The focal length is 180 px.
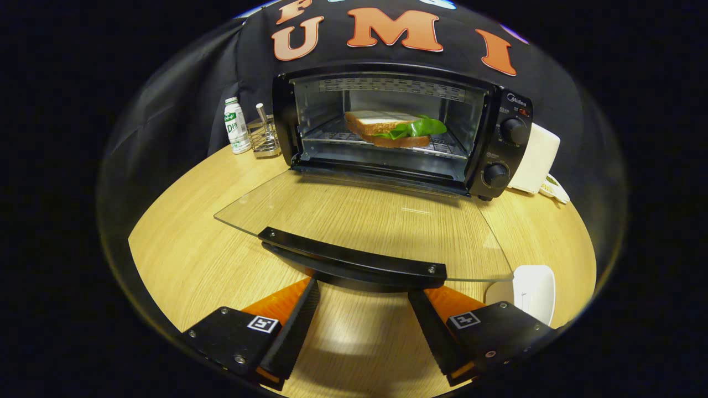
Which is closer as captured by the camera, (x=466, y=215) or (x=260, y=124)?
(x=466, y=215)

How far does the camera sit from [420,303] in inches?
4.14

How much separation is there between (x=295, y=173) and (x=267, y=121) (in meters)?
0.143

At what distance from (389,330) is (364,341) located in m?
0.024

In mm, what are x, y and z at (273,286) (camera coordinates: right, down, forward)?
(-85, 91, 148)

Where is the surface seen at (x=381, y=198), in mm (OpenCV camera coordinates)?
(29, -11, 234)

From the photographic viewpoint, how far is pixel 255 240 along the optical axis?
18.7cm

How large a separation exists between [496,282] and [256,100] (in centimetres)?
110.0

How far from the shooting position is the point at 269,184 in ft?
0.884

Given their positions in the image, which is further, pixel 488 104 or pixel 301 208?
pixel 301 208

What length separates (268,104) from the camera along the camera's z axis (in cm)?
66.8

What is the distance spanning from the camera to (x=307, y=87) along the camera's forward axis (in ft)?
0.656

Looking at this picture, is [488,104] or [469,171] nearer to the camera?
[488,104]

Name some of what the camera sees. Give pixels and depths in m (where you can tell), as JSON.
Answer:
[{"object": "wire rack holder", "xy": [264, 135]}, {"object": "round wooden table", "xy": [182, 249]}, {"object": "white bottle", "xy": [237, 126], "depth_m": 0.335}, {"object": "sandwich", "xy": [392, 130]}, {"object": "black toaster oven", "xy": [500, 143], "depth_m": 0.149}, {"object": "white dish", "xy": [532, 292]}]

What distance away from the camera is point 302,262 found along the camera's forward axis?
12.3 cm

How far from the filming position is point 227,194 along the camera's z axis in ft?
0.863

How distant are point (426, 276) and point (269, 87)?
0.975 m

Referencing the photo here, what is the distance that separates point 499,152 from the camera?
15.9cm
